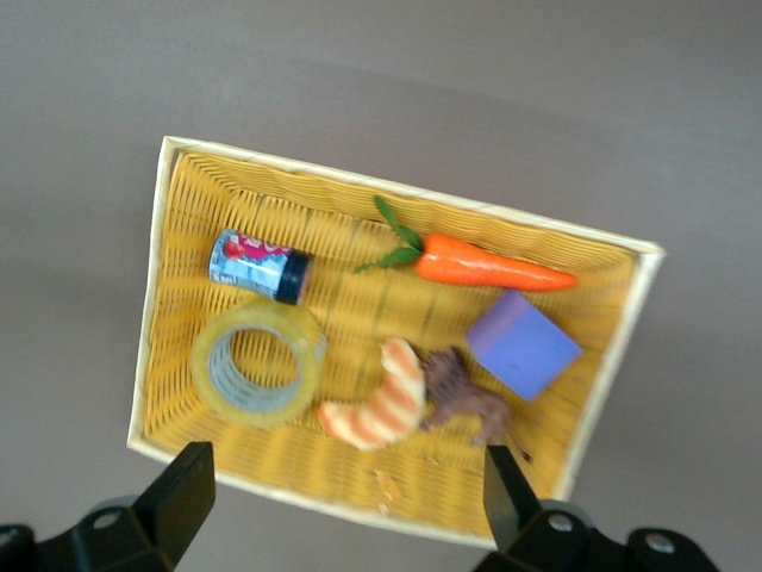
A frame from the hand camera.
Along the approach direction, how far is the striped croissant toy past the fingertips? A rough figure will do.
0.24 metres
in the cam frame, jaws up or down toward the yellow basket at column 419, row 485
down
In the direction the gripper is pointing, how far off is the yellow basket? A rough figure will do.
0.26 metres
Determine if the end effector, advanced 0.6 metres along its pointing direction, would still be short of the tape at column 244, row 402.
no
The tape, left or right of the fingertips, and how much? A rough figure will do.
left: 0.11 metres
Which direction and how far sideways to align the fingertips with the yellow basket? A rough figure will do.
right: 0.05 metres
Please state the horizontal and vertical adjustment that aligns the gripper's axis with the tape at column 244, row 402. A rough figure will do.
left: 0.11 metres / down: 0.07 metres
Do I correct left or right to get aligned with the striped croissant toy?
right
